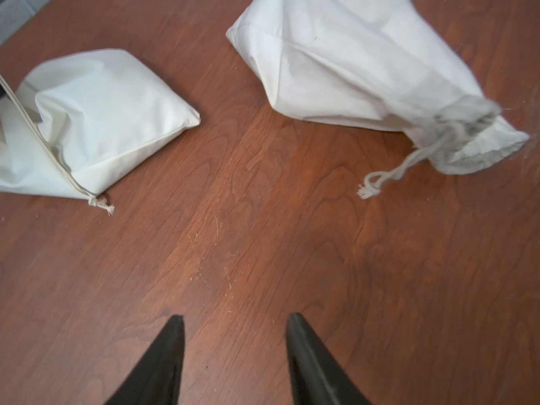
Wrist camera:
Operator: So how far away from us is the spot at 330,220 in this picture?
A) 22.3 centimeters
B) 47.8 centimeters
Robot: A
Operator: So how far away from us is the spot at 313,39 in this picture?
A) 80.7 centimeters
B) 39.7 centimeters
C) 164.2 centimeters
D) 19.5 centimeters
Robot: D
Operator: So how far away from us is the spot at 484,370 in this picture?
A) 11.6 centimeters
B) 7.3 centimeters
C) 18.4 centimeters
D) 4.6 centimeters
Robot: C
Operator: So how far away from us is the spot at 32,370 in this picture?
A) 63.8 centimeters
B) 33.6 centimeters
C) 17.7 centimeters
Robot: C
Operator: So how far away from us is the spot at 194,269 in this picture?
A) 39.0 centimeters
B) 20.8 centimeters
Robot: B
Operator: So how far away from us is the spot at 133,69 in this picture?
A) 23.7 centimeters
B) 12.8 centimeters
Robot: A
